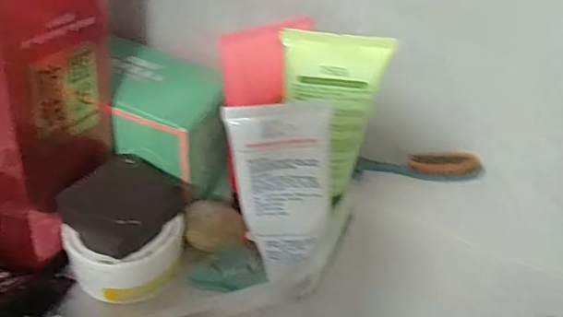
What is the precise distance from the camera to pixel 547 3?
0.262 m

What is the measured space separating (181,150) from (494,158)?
195 millimetres

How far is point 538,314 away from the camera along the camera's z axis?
15.46 inches

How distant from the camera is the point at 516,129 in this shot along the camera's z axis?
0.307 m

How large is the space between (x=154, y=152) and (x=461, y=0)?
20.5 cm

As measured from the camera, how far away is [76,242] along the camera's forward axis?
0.301m

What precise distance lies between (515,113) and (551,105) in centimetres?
1.9

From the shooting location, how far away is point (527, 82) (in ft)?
0.945

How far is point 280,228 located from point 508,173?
0.483 ft

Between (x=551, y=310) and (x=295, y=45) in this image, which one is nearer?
(x=295, y=45)

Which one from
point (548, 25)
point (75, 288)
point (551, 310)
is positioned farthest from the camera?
point (551, 310)

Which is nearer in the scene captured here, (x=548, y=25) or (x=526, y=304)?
(x=548, y=25)

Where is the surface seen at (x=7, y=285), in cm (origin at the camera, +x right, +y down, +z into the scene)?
(-15.0, 7.0, 28.6)

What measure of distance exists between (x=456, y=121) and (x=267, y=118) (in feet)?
0.427

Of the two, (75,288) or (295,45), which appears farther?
(75,288)

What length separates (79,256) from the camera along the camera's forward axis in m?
0.300

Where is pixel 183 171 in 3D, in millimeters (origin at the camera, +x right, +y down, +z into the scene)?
(-64, 9, 337)

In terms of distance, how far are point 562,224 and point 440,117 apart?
0.347ft

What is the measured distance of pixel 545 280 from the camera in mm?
365

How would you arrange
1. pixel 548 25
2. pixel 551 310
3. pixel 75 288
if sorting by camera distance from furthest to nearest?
1. pixel 551 310
2. pixel 75 288
3. pixel 548 25

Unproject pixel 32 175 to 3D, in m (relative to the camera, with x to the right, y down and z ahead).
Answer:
(-0.133, 0.009, 0.278)

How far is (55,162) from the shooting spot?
0.292m

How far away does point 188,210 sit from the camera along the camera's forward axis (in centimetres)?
34.4
